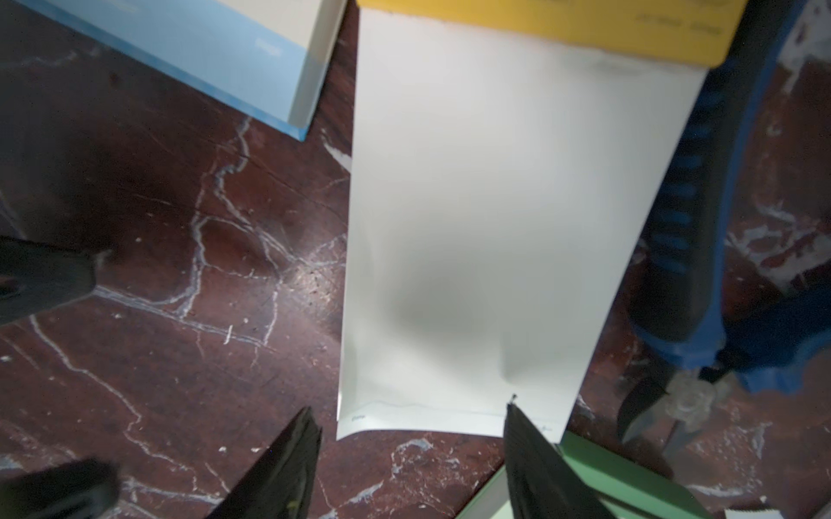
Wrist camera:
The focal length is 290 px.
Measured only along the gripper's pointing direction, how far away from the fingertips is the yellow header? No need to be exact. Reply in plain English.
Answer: I'd say 3 cm.
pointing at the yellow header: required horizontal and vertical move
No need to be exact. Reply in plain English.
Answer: The offset is 7 cm right and 10 cm up.
